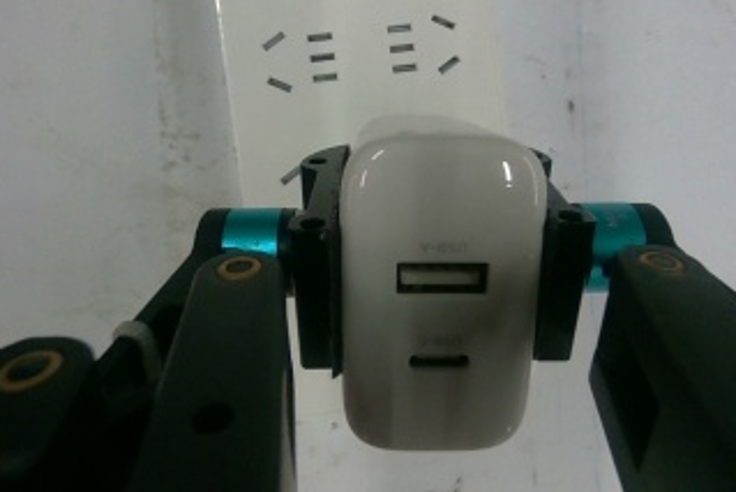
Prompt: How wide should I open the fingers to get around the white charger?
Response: 3 centimeters

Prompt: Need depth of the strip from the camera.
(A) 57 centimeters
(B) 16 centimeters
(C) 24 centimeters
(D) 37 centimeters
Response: (B)

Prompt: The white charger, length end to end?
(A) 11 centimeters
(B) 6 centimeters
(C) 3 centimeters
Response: (B)

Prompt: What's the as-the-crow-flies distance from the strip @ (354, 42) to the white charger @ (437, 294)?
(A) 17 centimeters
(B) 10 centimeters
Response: (B)

